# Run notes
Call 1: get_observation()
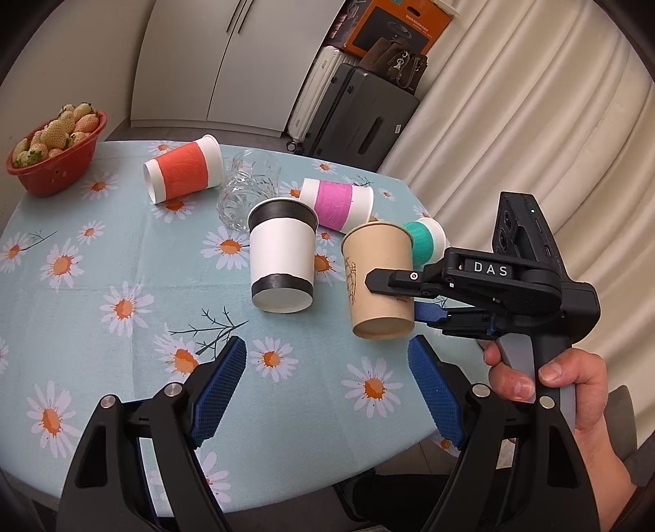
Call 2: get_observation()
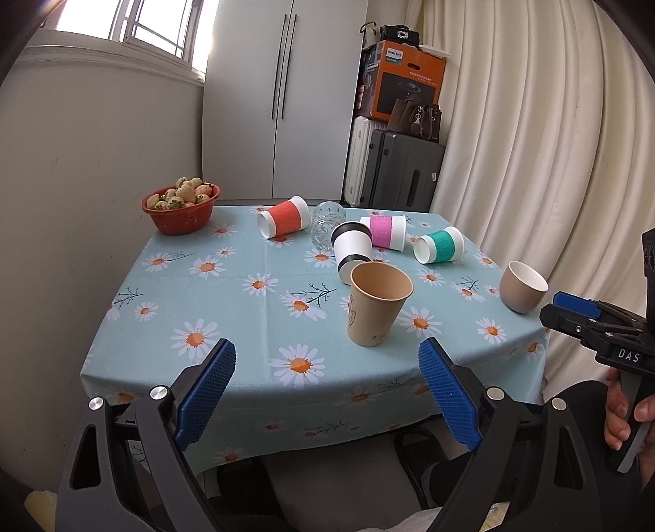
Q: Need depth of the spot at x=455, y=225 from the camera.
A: About 124.5 cm
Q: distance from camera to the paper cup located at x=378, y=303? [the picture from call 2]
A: About 24.9 cm
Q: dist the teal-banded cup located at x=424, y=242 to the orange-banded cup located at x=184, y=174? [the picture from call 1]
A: About 31.2 cm
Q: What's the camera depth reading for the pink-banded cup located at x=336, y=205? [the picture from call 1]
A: About 30.0 cm
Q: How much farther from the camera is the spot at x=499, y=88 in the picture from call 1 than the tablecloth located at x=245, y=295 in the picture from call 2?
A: 28.5 cm
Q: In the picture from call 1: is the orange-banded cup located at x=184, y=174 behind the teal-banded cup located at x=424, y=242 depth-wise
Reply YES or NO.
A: NO
